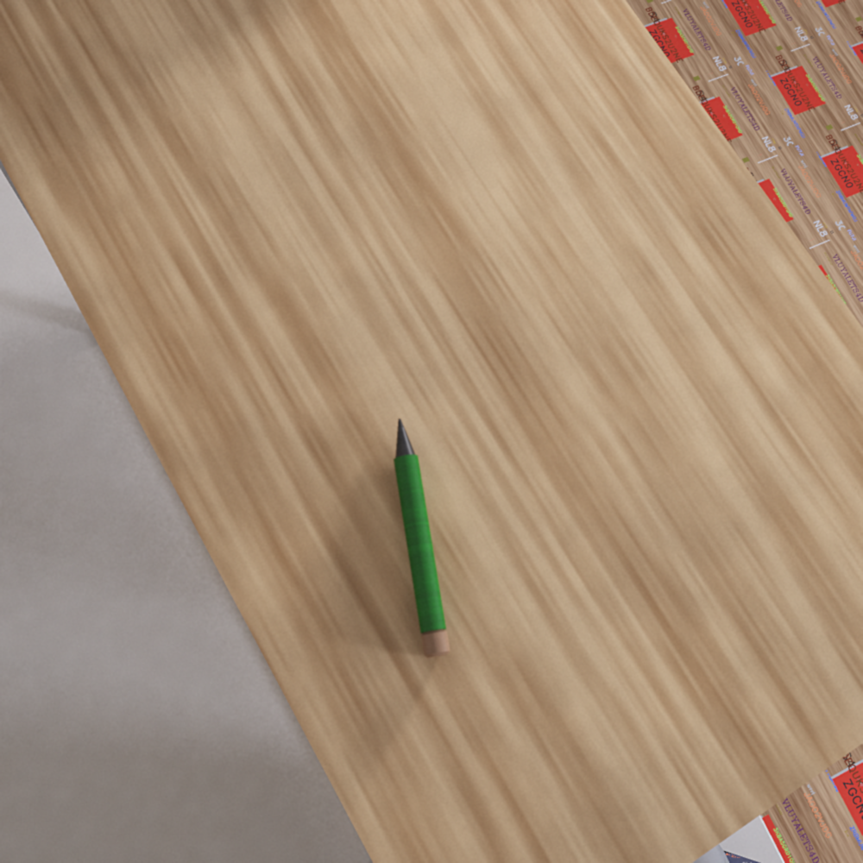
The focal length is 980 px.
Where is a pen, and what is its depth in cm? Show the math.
Pixel: (419, 548)
Endpoints: (399, 418), (437, 656)
Size in the image = √((437 - 399)² + (656 - 418)²) = 241 px
Physical size ≈ 8.6 cm
Depth = focal length · physical size / size in the image = 980 · 8.6 / 241 = 35.0 cm
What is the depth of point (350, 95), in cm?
40.2
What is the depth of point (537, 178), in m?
0.40
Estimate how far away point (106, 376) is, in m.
0.82
